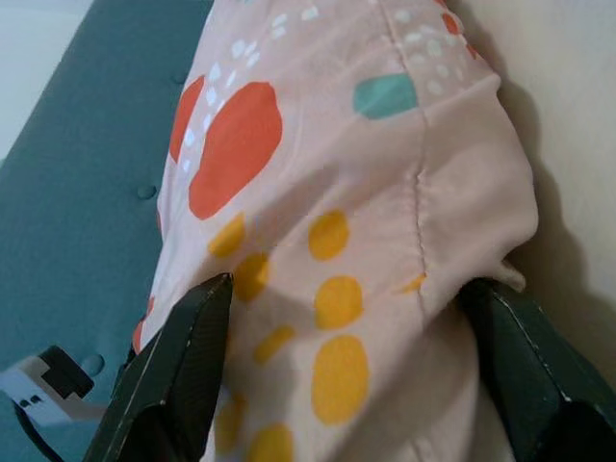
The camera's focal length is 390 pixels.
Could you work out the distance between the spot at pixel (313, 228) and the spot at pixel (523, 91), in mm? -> 85mm.
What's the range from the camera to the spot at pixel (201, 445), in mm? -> 84mm.
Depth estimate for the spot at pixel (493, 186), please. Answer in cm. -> 9.4cm.
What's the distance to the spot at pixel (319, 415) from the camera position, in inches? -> 3.3in.
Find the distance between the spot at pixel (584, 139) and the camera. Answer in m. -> 0.100m.
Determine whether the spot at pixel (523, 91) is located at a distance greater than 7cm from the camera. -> Yes.
